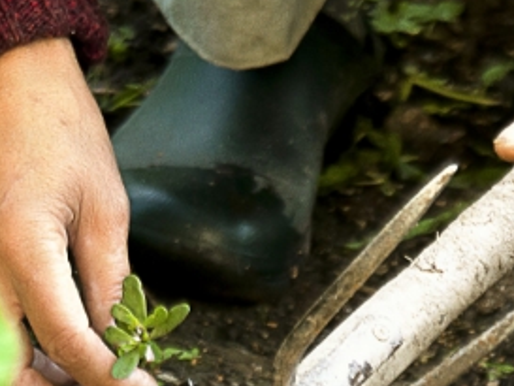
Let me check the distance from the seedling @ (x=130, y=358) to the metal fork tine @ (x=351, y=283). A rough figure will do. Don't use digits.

ninety-seven millimetres

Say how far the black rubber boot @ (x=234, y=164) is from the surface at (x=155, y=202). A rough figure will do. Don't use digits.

sixty-two millimetres

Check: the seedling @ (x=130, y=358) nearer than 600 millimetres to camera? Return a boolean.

false

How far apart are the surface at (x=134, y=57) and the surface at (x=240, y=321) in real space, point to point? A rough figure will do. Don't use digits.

two hundred seventy-six millimetres

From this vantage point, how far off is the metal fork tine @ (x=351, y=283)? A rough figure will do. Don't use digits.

seven hundred thirty-six millimetres

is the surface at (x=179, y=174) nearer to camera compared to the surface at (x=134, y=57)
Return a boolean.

true

